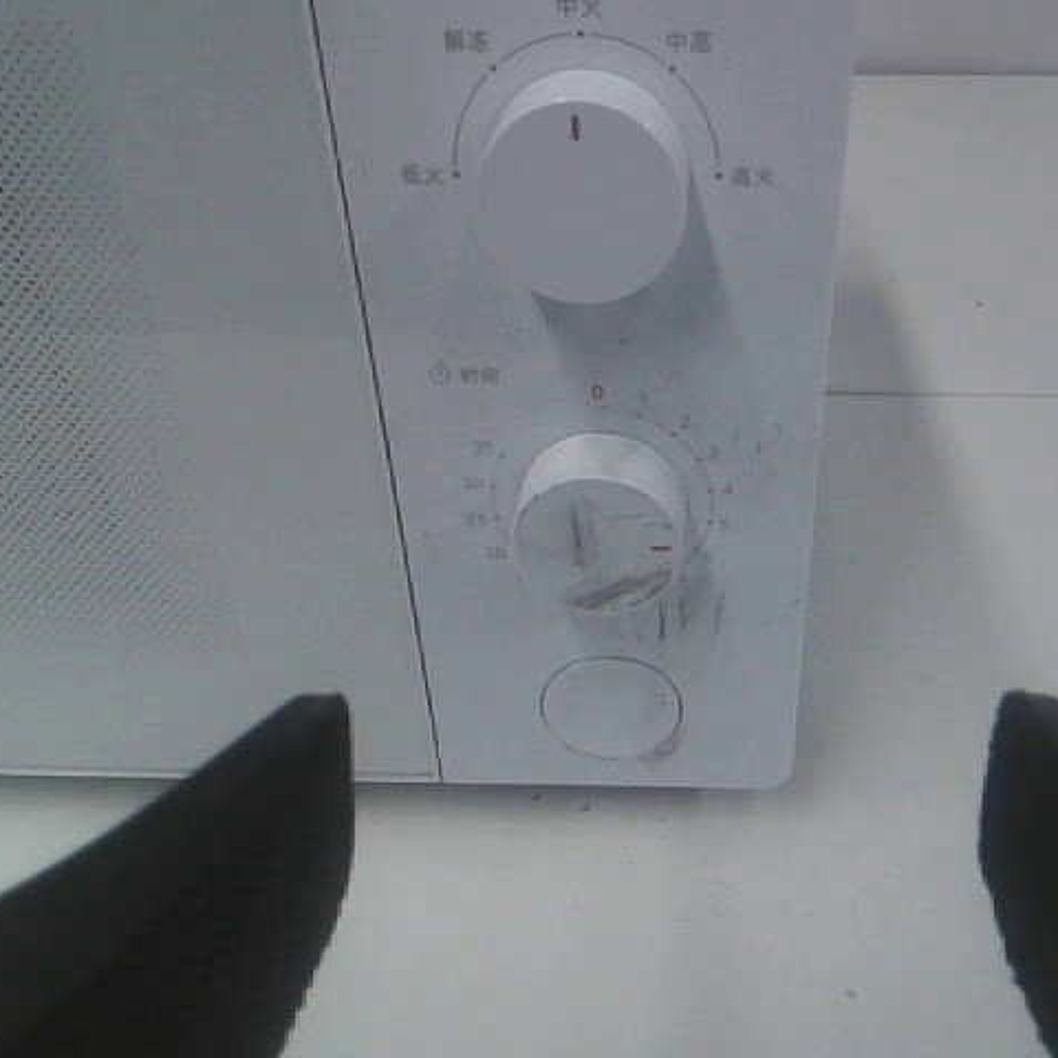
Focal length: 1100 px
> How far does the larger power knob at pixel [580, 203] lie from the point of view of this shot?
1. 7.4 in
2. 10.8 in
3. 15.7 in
1
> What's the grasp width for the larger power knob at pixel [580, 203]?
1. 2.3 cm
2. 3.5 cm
2
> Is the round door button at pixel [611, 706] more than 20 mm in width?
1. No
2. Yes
2
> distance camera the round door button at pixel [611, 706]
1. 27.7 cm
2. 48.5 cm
1
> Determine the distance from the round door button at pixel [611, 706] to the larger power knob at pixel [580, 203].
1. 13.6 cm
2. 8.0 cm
1
